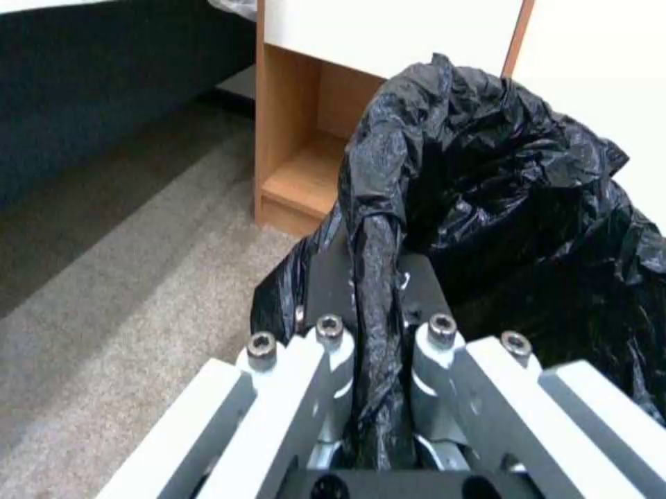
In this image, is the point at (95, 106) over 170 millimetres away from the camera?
yes
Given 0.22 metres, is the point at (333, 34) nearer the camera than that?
no
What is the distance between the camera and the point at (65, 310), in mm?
around 512 millimetres
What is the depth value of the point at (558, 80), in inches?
around 18.1 inches
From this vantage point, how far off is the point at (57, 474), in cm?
around 37.2 centimetres
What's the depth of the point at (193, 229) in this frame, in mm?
around 674 millimetres
